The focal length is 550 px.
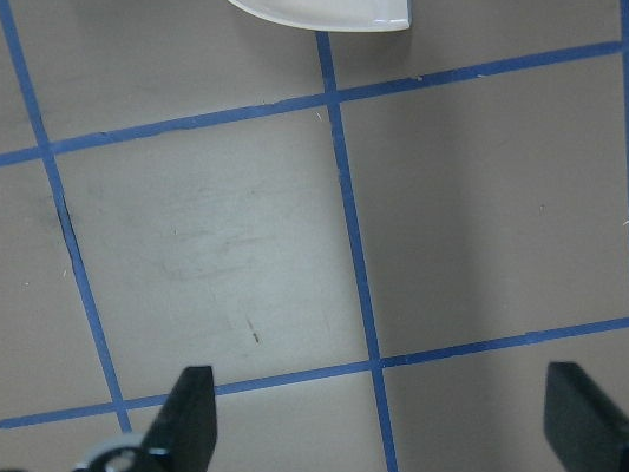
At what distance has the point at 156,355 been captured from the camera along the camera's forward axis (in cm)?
50.3

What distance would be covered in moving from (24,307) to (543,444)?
49.1 centimetres

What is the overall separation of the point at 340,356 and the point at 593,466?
15.40 inches

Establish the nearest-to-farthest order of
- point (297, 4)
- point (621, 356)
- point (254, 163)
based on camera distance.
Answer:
1. point (297, 4)
2. point (254, 163)
3. point (621, 356)

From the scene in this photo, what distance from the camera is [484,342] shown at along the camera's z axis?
49.1 cm

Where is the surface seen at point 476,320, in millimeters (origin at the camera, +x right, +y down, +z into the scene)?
(144, 75, 486)

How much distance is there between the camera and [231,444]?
523 mm

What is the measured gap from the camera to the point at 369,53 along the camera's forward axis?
0.435m

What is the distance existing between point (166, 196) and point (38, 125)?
11.6 cm

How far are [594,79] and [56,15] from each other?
1.406 ft

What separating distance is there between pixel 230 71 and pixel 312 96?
0.067 m

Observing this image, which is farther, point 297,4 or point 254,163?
point 254,163

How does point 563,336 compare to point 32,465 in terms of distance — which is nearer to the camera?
point 563,336

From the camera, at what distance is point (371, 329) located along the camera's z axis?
491 mm

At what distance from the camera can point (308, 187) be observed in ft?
1.516

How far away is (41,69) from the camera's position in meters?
0.446

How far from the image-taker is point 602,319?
1.581 feet

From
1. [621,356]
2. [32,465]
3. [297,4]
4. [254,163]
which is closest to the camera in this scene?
[297,4]

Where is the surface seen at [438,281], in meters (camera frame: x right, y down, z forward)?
(0.108, 0.040, 0.478)

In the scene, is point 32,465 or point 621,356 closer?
point 621,356

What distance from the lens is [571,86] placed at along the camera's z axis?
0.435 metres

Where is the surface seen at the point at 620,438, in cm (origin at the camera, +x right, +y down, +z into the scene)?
(6.0, 4.0, 10.5)

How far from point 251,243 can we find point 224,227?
0.027 m
